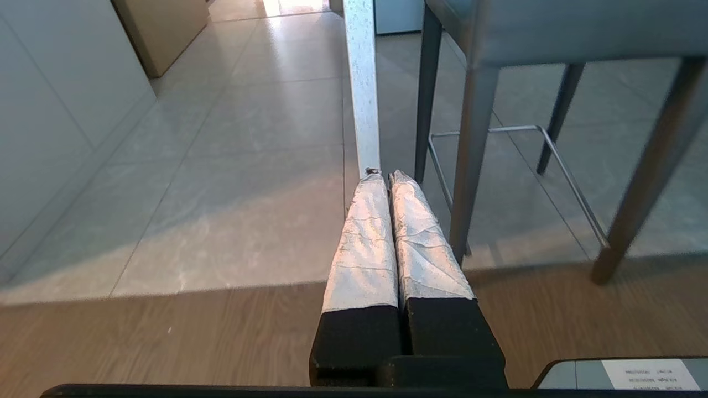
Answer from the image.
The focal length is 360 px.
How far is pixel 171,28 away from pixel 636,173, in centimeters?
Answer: approximately 240.3 cm
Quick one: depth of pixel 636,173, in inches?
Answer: approximately 26.3 in
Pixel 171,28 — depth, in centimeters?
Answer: approximately 211.3 cm
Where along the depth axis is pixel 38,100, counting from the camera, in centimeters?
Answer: approximately 112.1 cm
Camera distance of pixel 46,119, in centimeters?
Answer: approximately 114.1 cm
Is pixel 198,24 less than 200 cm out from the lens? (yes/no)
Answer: no
